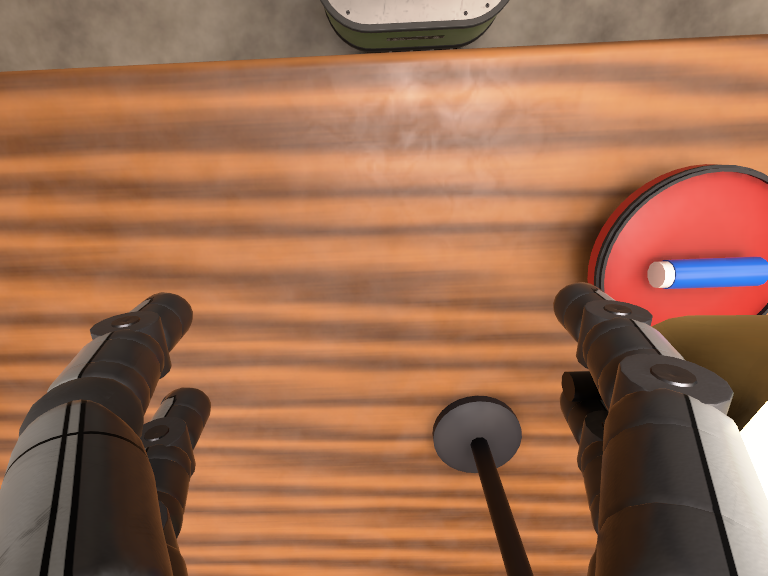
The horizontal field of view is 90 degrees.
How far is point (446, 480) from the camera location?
517mm

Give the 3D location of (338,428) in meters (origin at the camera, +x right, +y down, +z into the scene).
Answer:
(-0.058, 0.180, 0.491)

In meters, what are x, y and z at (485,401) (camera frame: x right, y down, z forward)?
(0.122, 0.137, 0.462)

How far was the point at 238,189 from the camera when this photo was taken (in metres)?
0.393

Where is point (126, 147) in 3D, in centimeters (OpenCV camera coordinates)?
(-25.5, -13.9, 38.1)

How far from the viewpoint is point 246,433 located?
0.495 metres

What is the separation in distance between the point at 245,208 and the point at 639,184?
403 mm

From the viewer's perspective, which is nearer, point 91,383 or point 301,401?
point 91,383

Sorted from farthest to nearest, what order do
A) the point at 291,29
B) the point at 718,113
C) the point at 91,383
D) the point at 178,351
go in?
the point at 291,29 → the point at 178,351 → the point at 718,113 → the point at 91,383

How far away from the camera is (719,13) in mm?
1054

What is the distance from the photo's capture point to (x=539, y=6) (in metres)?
1.053

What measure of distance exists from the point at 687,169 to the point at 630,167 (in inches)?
2.30

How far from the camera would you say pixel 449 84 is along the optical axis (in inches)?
14.15

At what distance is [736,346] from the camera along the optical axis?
0.089 meters

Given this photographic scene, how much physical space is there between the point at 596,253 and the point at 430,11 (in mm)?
765

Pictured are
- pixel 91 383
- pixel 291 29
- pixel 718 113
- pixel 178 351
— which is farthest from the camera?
pixel 291 29

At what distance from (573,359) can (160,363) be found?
18.05 inches

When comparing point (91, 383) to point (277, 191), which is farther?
point (277, 191)

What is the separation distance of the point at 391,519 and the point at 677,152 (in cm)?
56.2

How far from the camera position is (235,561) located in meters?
0.572

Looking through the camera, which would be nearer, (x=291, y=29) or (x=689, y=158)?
(x=689, y=158)

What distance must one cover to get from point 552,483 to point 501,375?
188 mm

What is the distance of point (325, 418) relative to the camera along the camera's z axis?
486 millimetres
